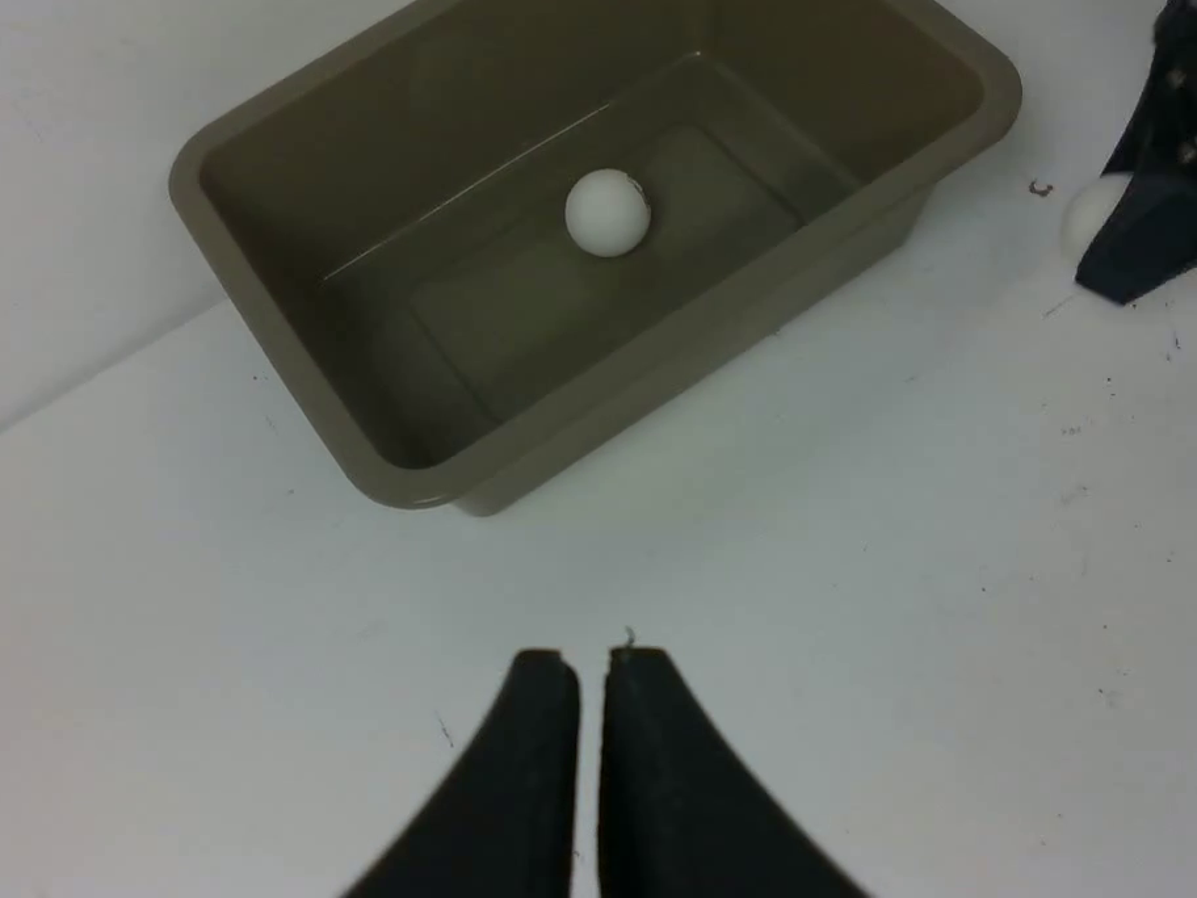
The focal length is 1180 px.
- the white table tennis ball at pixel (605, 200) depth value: 21.0 inches.
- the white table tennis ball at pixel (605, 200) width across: 1.5 inches.
